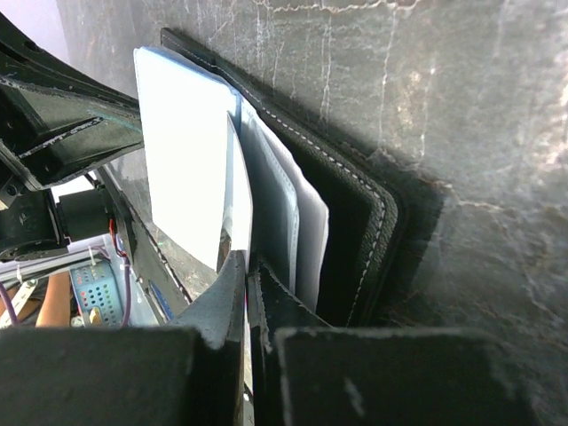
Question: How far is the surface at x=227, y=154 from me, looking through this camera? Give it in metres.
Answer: The depth is 0.144 m.

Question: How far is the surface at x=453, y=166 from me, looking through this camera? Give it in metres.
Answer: The depth is 0.075 m.

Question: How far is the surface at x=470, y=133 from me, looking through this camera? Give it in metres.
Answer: The depth is 0.071 m.

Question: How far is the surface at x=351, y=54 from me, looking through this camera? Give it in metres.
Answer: The depth is 0.090 m.

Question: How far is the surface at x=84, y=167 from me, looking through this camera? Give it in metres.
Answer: The depth is 0.210 m.

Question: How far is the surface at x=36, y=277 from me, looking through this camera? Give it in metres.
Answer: The depth is 0.710 m.

